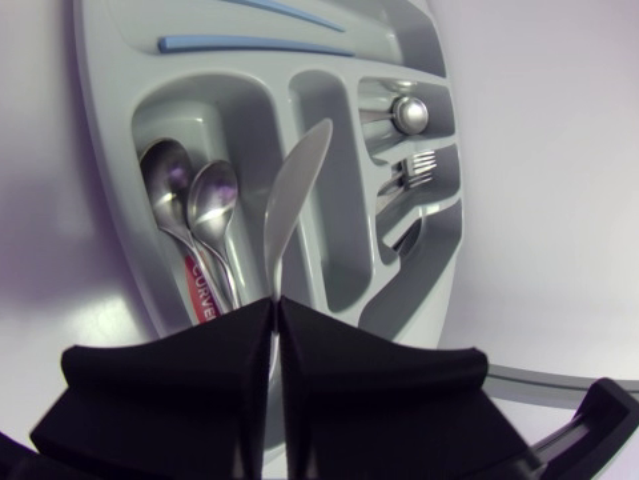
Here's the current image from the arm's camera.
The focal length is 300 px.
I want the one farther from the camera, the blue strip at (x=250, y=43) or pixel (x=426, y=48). Pixel (x=426, y=48).
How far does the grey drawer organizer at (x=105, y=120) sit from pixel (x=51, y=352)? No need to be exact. 4 inches.
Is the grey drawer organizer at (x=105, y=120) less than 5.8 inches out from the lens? Yes.
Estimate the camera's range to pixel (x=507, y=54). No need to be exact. 18 inches.
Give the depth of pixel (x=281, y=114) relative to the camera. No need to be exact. 4 inches.
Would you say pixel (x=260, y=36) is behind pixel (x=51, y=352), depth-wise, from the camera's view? Yes.
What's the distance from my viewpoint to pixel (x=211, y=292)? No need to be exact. 5 inches.
